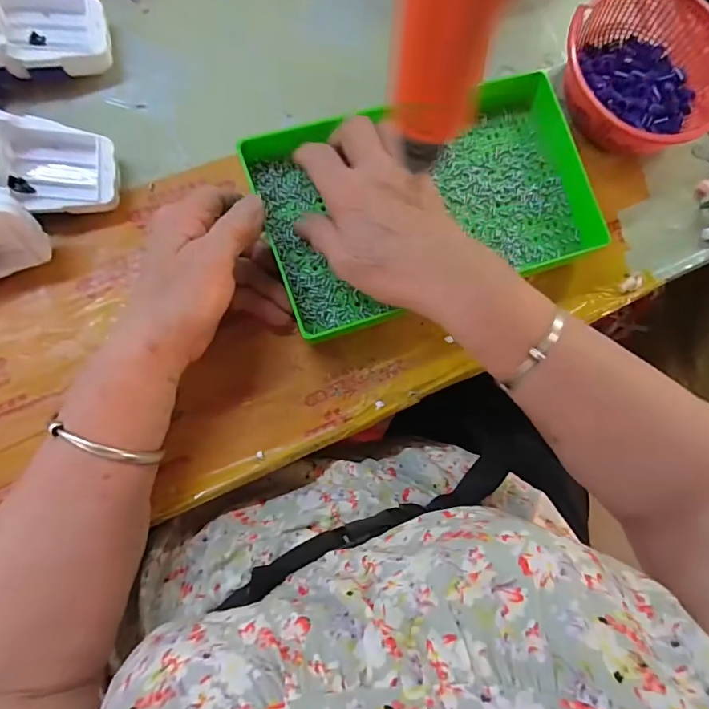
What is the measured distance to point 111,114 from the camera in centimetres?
37.8

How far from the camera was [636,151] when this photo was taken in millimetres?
382

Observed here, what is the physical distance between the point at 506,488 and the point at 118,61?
0.448 metres

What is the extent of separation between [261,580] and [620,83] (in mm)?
458

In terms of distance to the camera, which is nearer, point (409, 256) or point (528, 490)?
point (409, 256)

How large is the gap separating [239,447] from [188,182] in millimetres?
203

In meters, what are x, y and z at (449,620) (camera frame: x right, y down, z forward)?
(0.039, 0.108, 0.179)

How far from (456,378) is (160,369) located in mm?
204

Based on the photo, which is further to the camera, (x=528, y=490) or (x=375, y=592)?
(x=528, y=490)

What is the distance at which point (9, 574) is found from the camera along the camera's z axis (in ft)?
0.797

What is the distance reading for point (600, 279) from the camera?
38.1 centimetres

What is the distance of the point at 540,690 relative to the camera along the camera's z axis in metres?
0.149

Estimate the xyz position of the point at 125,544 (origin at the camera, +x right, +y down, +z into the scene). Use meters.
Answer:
(-0.134, 0.113, 0.278)

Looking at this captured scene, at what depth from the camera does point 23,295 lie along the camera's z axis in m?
0.351

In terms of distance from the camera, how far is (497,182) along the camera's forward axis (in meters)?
0.374

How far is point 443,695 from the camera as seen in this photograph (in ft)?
0.513

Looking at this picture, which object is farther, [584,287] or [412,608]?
[584,287]

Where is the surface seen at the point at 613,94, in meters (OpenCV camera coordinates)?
(0.210, -0.208, 0.379)

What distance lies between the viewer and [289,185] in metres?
0.362

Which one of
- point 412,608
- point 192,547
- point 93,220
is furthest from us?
point 93,220

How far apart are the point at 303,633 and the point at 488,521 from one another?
0.332 ft

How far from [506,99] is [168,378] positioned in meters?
0.331

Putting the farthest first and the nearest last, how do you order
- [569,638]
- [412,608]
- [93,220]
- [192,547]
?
[93,220] → [192,547] → [412,608] → [569,638]
